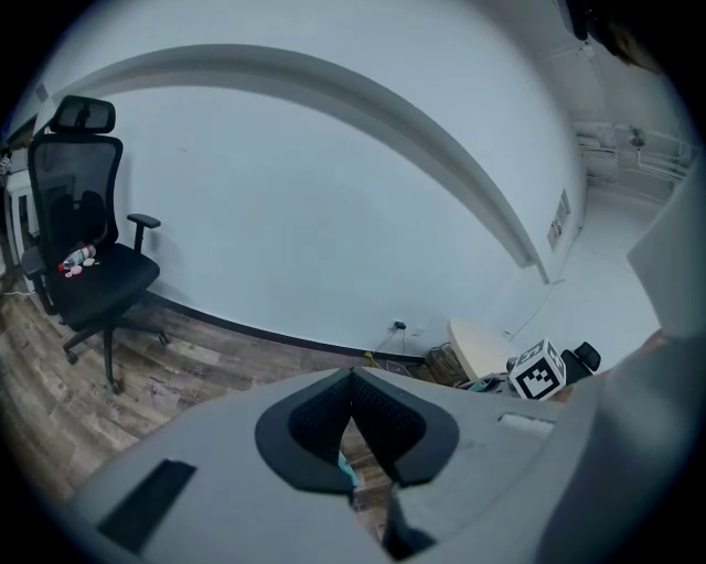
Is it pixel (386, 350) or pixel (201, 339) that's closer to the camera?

pixel (201, 339)

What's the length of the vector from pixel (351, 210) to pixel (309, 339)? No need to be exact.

approx. 885 millimeters

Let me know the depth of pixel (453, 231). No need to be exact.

approx. 928 millimeters

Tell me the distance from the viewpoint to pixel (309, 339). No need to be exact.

approx. 1133 millimeters

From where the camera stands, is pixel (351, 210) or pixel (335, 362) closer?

pixel (351, 210)

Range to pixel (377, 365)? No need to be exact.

approx. 1307 millimeters

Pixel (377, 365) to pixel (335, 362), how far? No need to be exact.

approx. 382 millimeters

